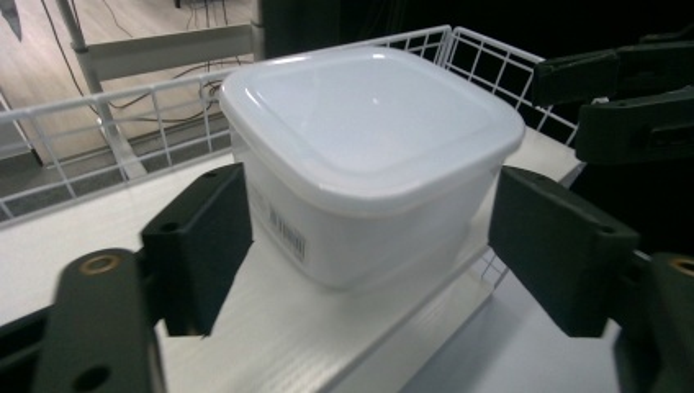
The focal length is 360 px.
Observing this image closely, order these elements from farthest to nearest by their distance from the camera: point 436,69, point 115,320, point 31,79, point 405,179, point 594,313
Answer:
point 31,79, point 436,69, point 405,179, point 594,313, point 115,320

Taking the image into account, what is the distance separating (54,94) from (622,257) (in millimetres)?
2265

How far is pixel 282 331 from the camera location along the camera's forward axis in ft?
0.471

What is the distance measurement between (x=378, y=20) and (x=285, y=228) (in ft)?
4.423

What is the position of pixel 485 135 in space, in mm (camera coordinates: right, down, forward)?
(60, -27, 155)

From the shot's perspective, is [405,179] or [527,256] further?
[405,179]

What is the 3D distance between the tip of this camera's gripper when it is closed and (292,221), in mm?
51

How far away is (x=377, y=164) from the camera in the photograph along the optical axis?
130 millimetres

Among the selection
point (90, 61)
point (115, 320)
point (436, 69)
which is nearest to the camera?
point (115, 320)

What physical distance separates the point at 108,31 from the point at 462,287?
228.7 cm

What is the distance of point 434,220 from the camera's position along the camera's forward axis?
0.161m

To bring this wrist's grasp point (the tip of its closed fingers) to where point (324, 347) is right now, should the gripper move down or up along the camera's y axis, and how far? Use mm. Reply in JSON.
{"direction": "down", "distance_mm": 58}

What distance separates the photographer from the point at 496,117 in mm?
170

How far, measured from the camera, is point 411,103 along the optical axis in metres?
0.171

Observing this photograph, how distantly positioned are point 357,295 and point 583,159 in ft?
0.366

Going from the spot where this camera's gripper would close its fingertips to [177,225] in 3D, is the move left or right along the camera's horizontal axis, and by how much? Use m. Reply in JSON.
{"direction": "left", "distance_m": 0.046}

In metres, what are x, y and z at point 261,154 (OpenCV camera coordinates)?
(-0.034, -0.016, 0.138)

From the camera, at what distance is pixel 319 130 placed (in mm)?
144

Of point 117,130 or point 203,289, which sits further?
point 117,130

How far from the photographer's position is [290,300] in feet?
0.506

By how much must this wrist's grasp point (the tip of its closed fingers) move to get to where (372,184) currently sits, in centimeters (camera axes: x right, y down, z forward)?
(-0.1, -0.6, 0.9)

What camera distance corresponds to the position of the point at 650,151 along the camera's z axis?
13.5 centimetres

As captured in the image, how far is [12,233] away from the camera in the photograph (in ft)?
0.559

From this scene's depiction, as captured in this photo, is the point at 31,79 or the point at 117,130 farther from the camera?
the point at 31,79

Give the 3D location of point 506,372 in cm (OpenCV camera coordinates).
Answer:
(15.9, 17.5, 35.1)

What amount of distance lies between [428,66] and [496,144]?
78mm

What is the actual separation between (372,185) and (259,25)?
62.96 inches
